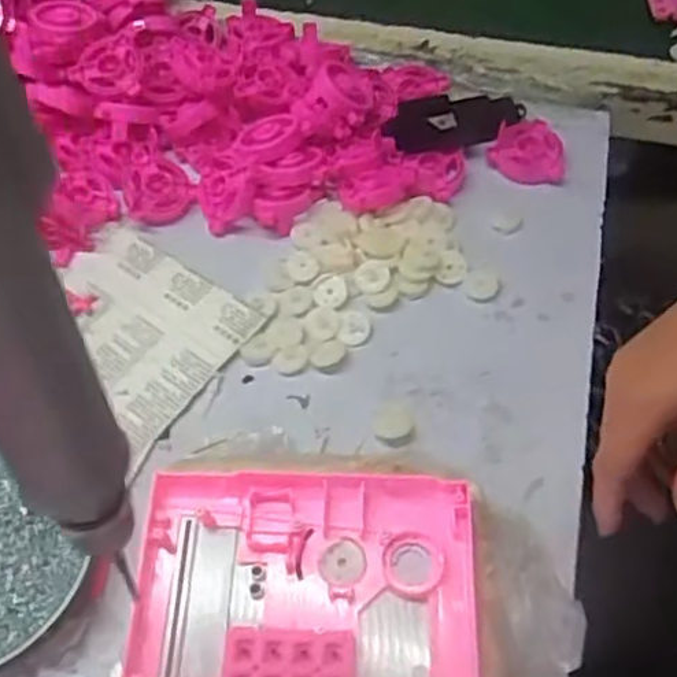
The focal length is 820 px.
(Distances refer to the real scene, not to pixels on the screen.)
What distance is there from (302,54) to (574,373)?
12.41 inches

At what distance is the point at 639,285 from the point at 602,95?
31.8 centimetres

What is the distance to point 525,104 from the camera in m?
0.623

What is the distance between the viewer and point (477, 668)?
1.250 feet

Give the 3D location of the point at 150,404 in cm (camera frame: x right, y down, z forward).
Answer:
(-11.5, 4.0, 49.8)

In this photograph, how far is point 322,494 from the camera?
0.423 m

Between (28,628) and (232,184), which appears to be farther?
(232,184)

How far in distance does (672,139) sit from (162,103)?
1.325 ft

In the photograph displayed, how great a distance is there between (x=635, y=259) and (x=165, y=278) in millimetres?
551

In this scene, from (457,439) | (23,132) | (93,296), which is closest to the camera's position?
(23,132)

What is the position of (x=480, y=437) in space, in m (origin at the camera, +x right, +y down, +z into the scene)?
(0.083, 0.058, 0.488)

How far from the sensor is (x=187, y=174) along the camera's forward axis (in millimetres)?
596

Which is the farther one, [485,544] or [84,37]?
[84,37]

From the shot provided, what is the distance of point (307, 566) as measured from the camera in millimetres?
411

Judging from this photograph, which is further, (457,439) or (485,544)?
(457,439)

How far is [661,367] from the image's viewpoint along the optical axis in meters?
0.418

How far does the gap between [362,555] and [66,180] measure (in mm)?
358

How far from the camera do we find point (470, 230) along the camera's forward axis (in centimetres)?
56.7

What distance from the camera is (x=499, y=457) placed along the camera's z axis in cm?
48.0

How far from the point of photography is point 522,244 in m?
0.557

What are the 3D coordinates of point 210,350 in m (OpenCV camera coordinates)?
(-0.081, 0.007, 0.516)

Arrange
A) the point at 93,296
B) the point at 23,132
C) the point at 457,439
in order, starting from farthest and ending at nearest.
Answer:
1. the point at 93,296
2. the point at 457,439
3. the point at 23,132

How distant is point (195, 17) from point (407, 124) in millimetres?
213
